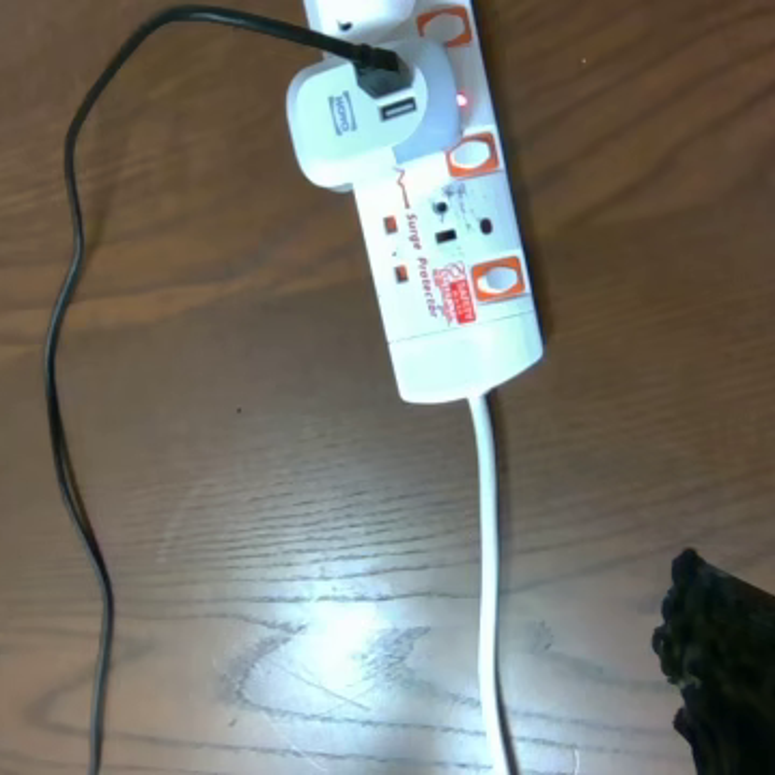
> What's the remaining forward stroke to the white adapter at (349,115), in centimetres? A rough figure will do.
~22 cm
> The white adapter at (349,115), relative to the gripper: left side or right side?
Right
